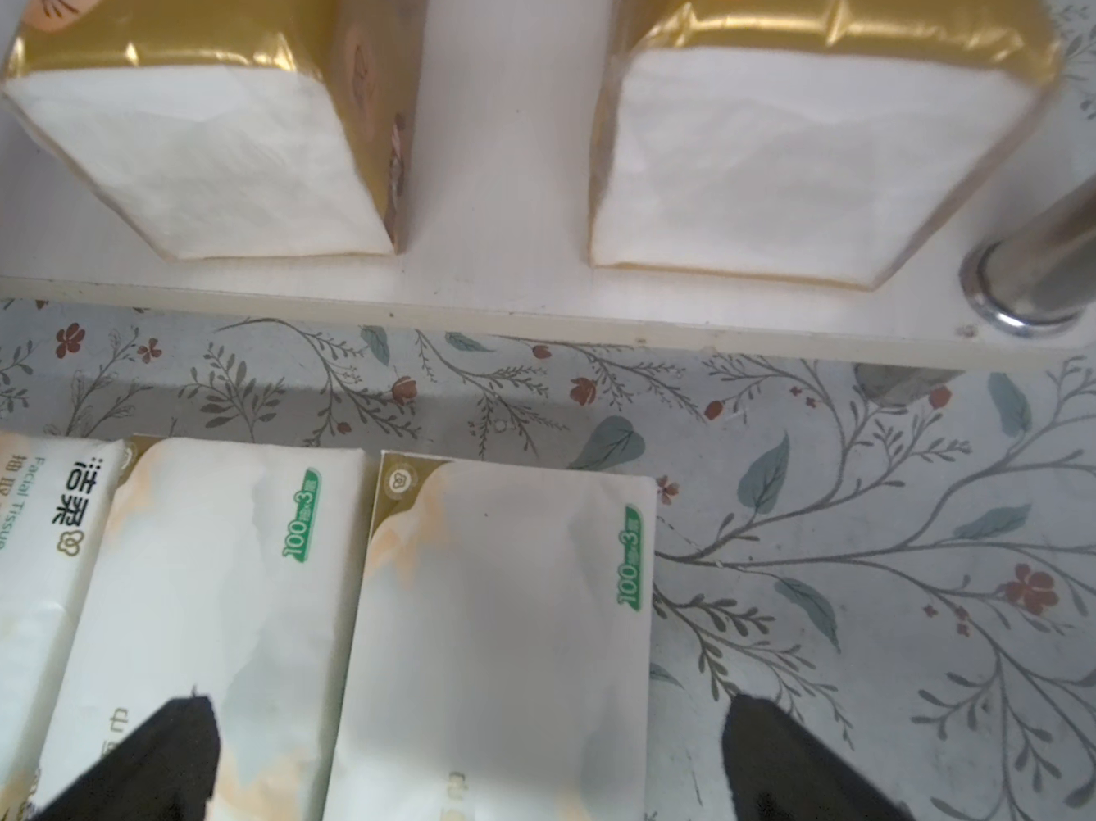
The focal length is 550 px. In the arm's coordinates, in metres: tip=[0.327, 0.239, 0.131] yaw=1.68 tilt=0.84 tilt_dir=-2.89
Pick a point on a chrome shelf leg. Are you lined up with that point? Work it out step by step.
Chrome shelf leg: pixel (1094, 219)
Spot straight below the gripper: (504, 703)
Gap right in the image ≈ 0.145 m
Gap up in the image ≈ 0.102 m
Image right, in the arm's axes = (cos(yaw), sin(yaw)) = (cos(1.68), sin(1.68)) = (-0.109, 0.994)
Image up, in the arm's axes = (-sin(yaw), cos(yaw)) = (-0.994, -0.109)
Move = gap right * image right + gap up * image up = 0.145 * (-0.109, 0.994) + 0.102 * (-0.994, -0.109) = (-0.117, 0.133) m
Goal = tip + move = (0.327, 0.239) + (-0.117, 0.133) = (0.210, 0.372) m
Length of the move = sqrt((-0.117)^2 + 0.133^2) = 0.177 m
Lined up (within 0.02 m)? 0.177 >= 0.02, so no
